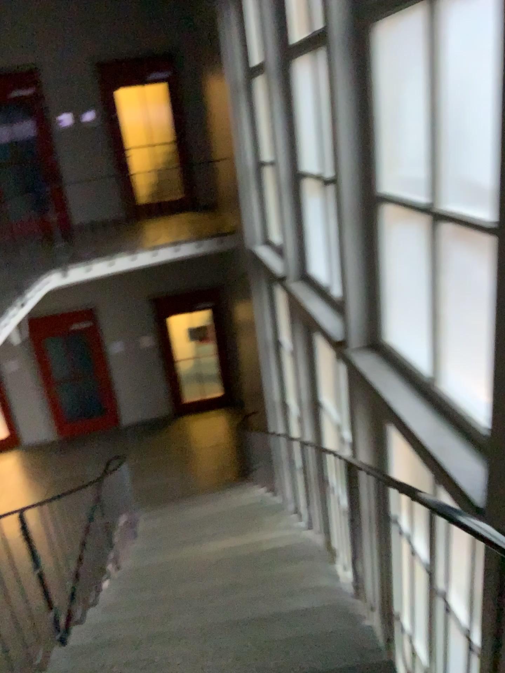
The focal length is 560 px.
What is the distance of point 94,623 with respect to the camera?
3229mm

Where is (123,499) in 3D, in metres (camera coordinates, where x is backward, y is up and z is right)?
(-4.76, -1.44, -1.08)

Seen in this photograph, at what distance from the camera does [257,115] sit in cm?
463

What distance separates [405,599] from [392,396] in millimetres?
1601

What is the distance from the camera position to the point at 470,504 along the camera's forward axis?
82.1 inches

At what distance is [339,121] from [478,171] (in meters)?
1.21

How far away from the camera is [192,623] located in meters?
3.06

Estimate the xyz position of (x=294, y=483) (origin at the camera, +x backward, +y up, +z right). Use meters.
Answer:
(-4.88, -1.34, 0.37)

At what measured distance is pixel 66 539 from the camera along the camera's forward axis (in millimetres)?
3096

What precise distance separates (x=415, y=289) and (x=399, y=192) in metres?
0.65

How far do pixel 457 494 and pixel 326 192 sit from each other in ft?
9.28

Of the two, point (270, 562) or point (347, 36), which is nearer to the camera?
point (347, 36)

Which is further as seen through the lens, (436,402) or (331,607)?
(331,607)

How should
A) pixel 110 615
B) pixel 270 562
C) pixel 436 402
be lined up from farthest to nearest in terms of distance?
1. pixel 270 562
2. pixel 110 615
3. pixel 436 402

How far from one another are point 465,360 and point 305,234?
2.66 metres

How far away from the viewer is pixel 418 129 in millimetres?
2750

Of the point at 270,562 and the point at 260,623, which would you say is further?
the point at 270,562

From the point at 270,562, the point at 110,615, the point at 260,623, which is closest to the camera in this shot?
the point at 260,623

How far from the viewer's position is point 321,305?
12.9 ft

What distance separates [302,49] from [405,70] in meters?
1.00

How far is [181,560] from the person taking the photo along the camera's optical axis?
4391 millimetres

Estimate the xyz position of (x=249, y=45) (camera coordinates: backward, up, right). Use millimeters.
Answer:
(-4527, 2282, -12)

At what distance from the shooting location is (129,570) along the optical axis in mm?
4363
